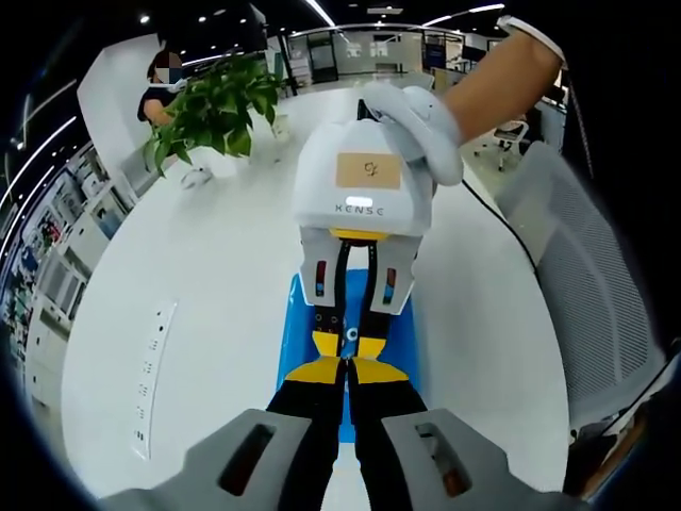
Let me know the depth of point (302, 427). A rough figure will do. 5 centimetres.
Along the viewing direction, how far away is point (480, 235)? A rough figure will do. 31 centimetres.
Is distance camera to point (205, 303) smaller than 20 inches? Yep.
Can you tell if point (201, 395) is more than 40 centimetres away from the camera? Nope.
